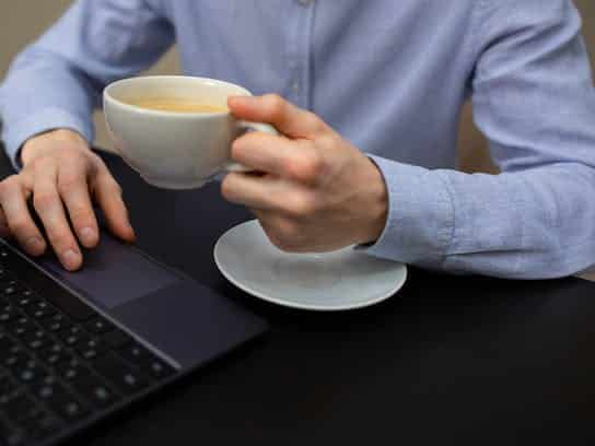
A straight line from the trackpad at 113,273 to the shirt cuff at 413,215 would be 237mm long.
The camera is separated from the white coffee cup at 176,131 by 628mm.
The bigger of the two, the white coffee cup at 176,131 or the white saucer at 305,273, is the white saucer.
The shirt cuff at 413,215 is roughly 79mm across.
Taking depth into account, the white saucer at 305,273 and the white coffee cup at 176,131 are 161mm apart.
